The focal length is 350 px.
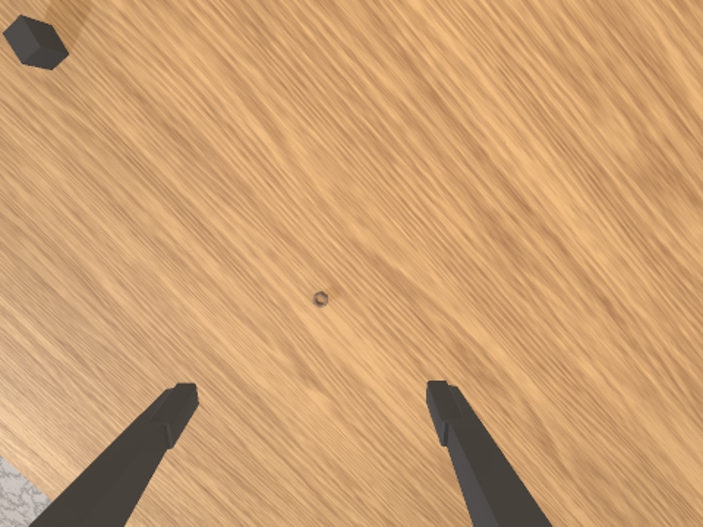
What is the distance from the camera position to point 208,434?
0.308m

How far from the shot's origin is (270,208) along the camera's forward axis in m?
0.233

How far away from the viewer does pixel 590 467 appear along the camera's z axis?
0.249m

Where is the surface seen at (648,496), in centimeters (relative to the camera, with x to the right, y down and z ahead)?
(20.3, 16.1, 24.8)

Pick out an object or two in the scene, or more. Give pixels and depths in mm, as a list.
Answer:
- block (35, 43): 207 mm
- nut (320, 294): 240 mm

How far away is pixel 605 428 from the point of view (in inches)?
9.36

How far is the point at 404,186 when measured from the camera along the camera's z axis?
0.698 feet

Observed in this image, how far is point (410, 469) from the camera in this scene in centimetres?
27.8

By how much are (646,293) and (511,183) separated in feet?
0.332

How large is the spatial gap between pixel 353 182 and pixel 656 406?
0.237 metres

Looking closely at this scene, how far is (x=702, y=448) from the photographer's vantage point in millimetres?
230

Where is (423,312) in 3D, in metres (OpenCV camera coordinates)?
(0.048, 0.032, 0.236)

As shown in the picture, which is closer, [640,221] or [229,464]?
[640,221]

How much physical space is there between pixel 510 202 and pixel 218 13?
20.2 cm

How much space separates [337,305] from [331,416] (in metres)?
0.097

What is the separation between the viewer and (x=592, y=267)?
0.683 feet
